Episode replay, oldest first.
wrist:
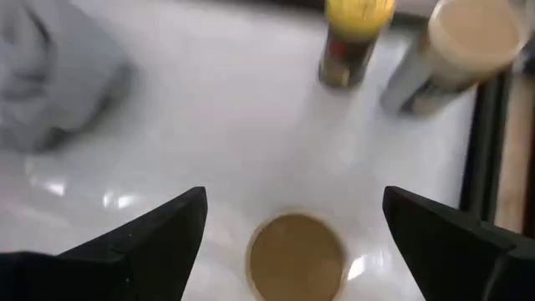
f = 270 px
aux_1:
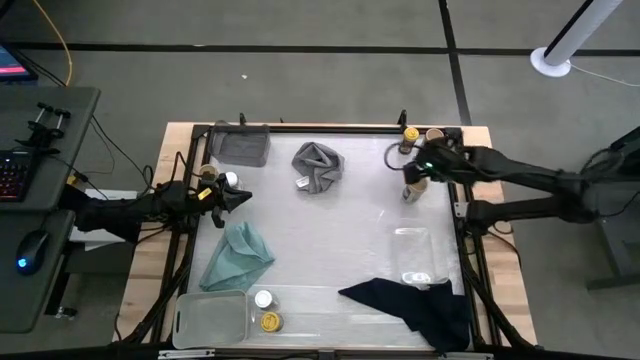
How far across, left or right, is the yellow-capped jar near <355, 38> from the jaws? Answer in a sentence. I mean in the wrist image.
Taken left-right from the claw, the yellow-capped jar near <355, 38> is located 5.0 centimetres to the right.
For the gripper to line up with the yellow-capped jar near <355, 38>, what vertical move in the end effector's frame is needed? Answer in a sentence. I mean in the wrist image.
Aligning the fingers with the yellow-capped jar near <355, 38>, as seen in the wrist camera, takes a vertical move of 6.4 centimetres up.
